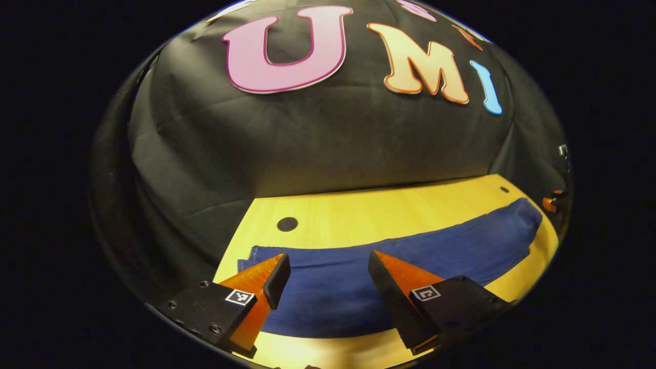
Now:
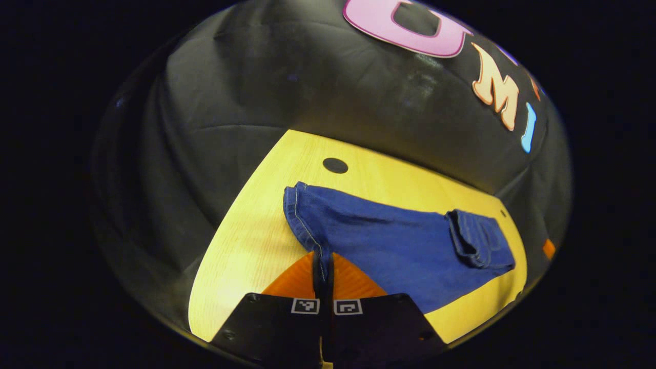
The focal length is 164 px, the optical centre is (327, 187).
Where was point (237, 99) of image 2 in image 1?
[205, 187]
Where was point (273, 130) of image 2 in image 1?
[244, 203]
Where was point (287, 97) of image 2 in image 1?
[236, 177]
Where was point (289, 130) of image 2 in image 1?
[255, 199]
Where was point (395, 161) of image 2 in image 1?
[350, 196]
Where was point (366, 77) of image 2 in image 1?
[279, 139]
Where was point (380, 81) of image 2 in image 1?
[291, 136]
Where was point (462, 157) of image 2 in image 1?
[421, 161]
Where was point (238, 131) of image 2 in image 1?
[219, 209]
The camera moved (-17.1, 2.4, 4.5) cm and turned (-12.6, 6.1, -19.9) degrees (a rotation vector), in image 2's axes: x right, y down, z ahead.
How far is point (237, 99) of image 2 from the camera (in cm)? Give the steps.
In image 1: (205, 187)
Lens distortion: too large to triangulate
Depth ≈ 31.4 cm
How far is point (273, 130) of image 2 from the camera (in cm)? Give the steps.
In image 1: (244, 203)
Lens distortion: too large to triangulate
Depth ≈ 40.5 cm
